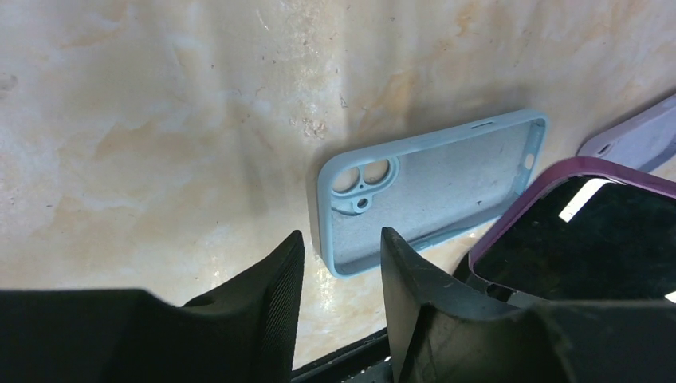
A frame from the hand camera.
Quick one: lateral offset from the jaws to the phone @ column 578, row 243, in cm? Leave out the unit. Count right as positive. +8.3
